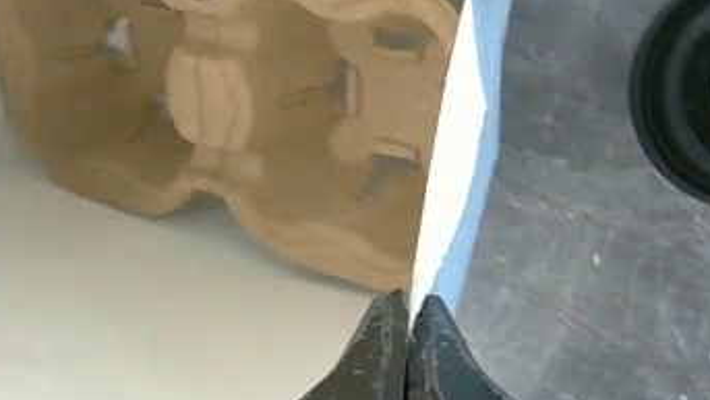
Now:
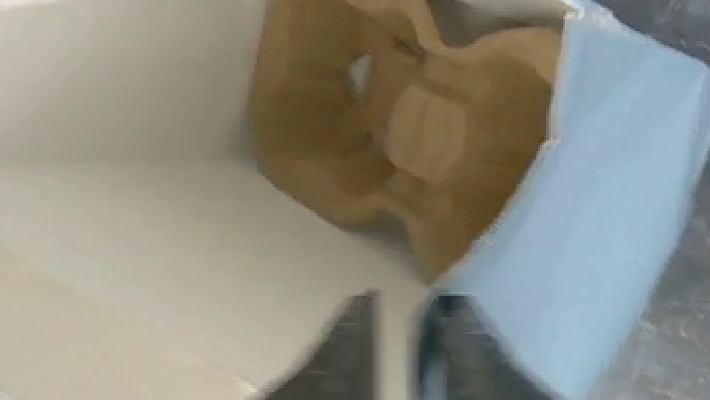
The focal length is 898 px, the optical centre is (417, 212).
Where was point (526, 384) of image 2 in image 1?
on the gripper
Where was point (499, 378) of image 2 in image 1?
on the gripper
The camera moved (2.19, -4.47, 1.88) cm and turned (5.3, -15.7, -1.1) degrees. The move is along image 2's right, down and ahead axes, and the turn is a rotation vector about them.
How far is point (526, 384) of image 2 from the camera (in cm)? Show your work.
In image 1: it moves with the camera, so can't triangulate
Estimated depth ≈ 10.3 cm
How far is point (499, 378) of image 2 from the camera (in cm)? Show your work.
In image 1: it moves with the camera, so can't triangulate
Estimated depth ≈ 10.4 cm
